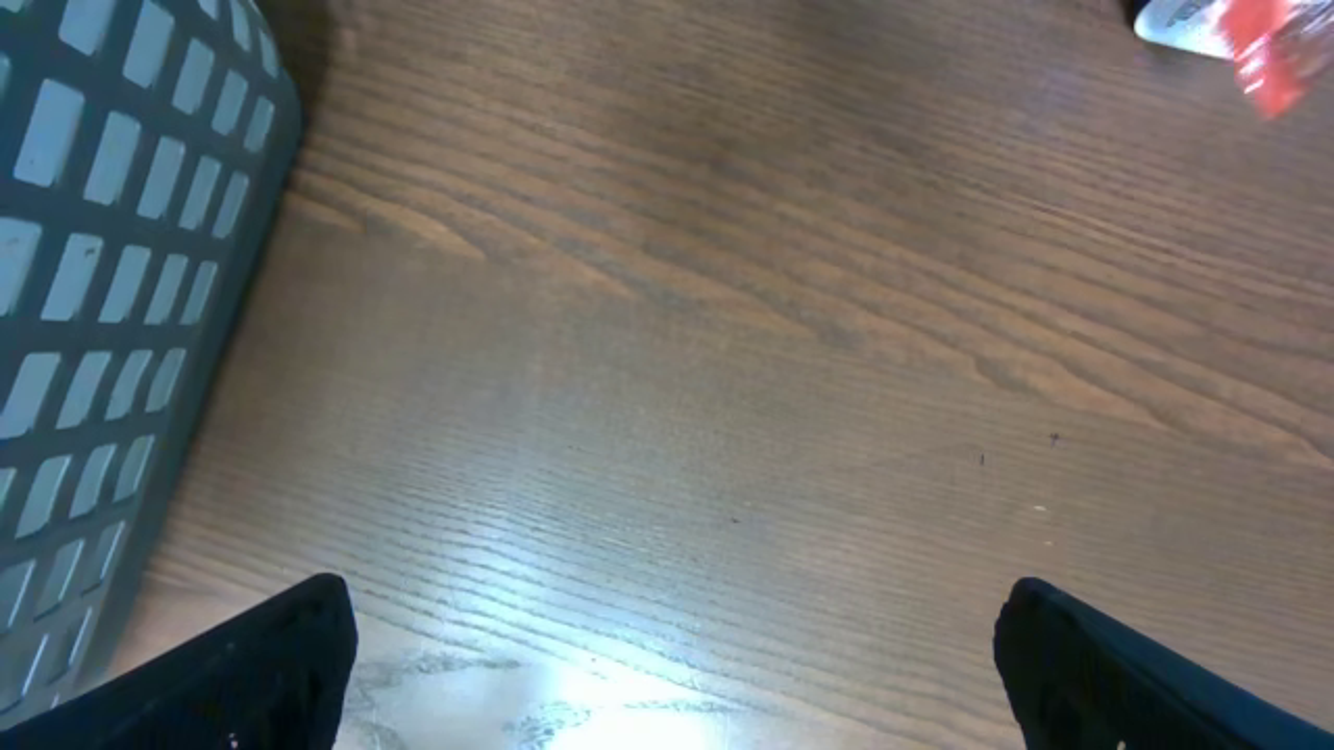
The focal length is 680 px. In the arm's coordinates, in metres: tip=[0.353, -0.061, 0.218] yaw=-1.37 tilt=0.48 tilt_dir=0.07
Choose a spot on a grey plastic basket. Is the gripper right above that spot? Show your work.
Grey plastic basket: at (151, 111)
Spot straight below the gripper: (635, 454)
Offset right in the picture ~ -0.149 m
Offset up in the picture ~ 0.113 m
Picture right, in the arm's axes = (cos(yaw), sin(yaw)) = (cos(-1.37), sin(-1.37)) = (0.199, -0.980)
Picture up, in the arm's axes = (-sin(yaw), cos(yaw)) = (0.980, 0.199)
Move = offset right * picture right + offset up * picture up = -0.149 * (0.199, -0.980) + 0.113 * (0.980, 0.199) = (0.081, 0.169) m
Goal = tip + move = (0.353, -0.061) + (0.081, 0.169) = (0.434, 0.108) m
Distance to move = sqrt(0.081**2 + 0.169**2) = 0.187 m
Lined up (within 0.02 m)? 0.187 >= 0.02, so no
